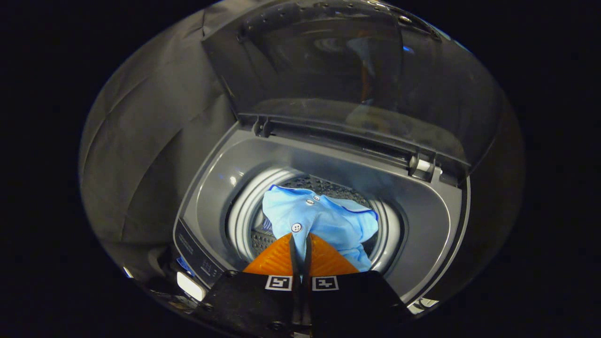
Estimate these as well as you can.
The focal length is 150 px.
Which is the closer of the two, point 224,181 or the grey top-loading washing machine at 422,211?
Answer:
the grey top-loading washing machine at 422,211
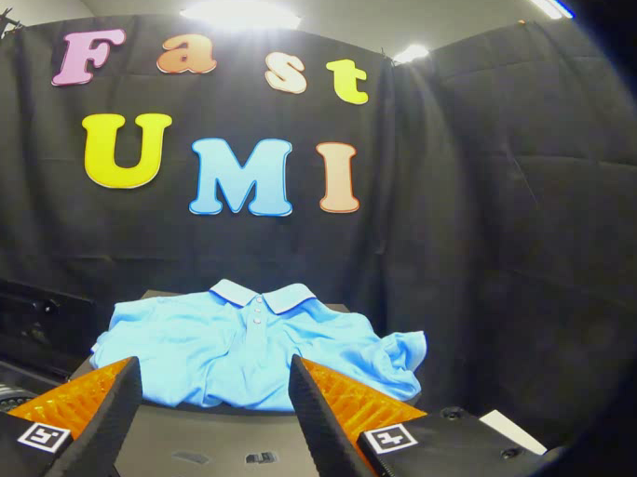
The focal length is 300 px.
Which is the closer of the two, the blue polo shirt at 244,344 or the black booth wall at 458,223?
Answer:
the blue polo shirt
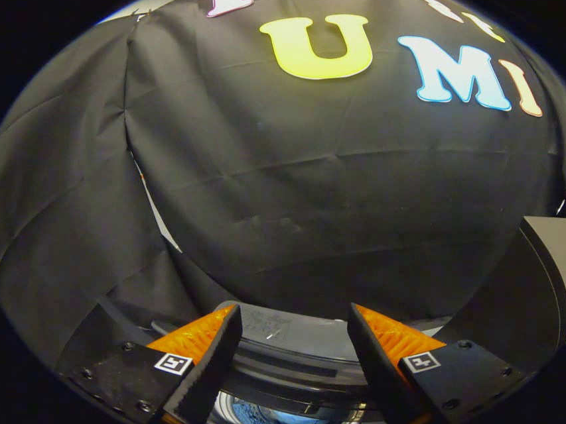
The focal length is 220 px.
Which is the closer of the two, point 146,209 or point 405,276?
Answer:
point 146,209
